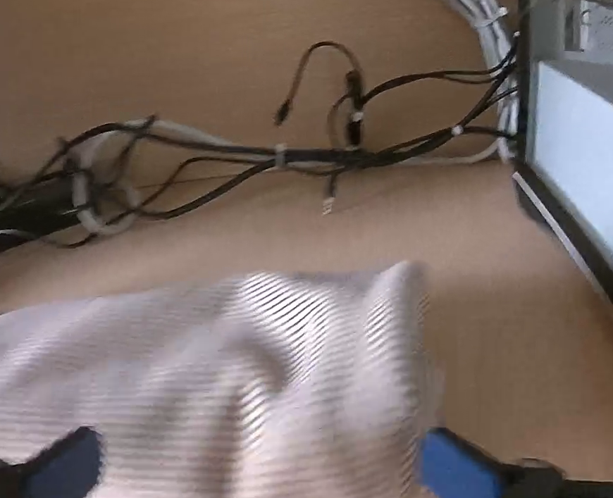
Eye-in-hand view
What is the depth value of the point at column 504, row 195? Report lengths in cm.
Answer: It's roughly 42.8 cm from the lens.
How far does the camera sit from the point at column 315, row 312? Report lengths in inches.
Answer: 8.6 in, roughly.
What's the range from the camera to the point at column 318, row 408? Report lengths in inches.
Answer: Estimated at 7.3 in.
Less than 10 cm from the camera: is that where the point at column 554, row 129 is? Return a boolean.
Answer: False
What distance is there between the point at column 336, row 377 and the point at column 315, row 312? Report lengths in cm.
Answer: Straight line: 3.5 cm.
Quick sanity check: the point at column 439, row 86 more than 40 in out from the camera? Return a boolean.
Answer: False
